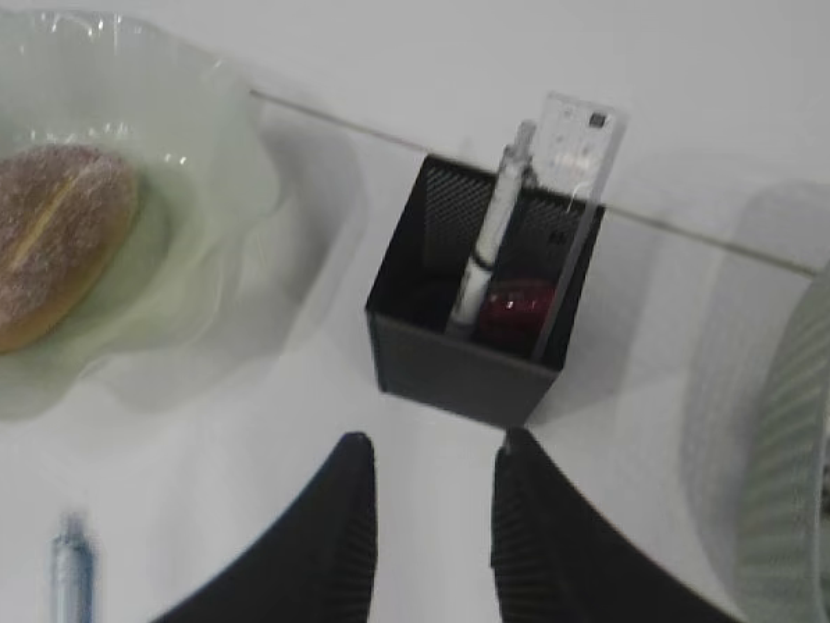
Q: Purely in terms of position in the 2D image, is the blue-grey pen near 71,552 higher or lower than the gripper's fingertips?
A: Lower
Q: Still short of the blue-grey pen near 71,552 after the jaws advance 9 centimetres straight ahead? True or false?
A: True
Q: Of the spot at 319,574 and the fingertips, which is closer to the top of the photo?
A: The fingertips
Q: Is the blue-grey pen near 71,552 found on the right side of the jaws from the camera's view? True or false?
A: False
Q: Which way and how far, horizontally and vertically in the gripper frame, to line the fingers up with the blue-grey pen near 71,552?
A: 15.4 centimetres left, 14.8 centimetres down
